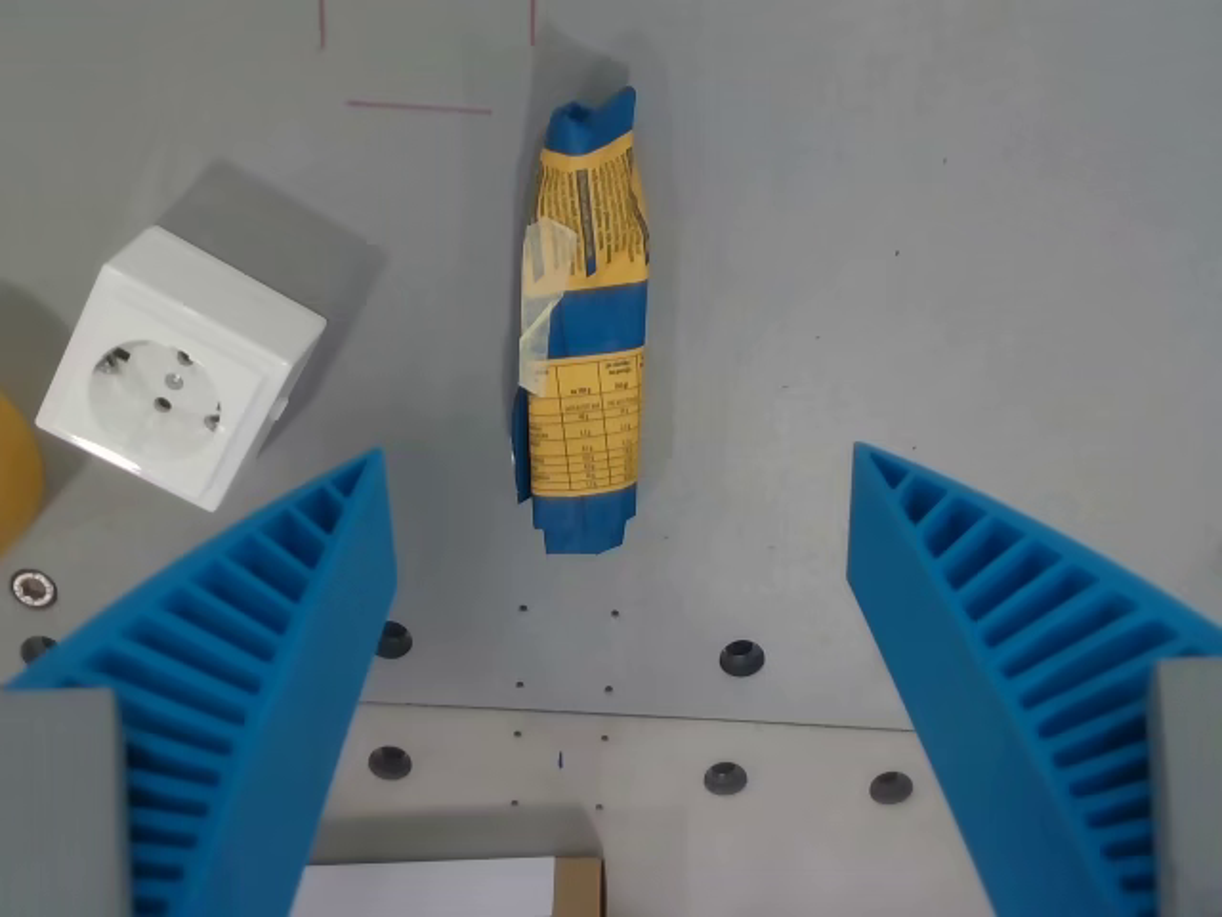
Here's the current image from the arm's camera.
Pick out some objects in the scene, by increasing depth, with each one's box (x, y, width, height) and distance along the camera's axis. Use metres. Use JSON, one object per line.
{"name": "white power socket", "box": [36, 227, 291, 283], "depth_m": 0.372}
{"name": "blue yellow package", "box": [514, 88, 135, 466], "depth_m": 0.388}
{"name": "yellow round object", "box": [0, 394, 44, 160], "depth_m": 0.408}

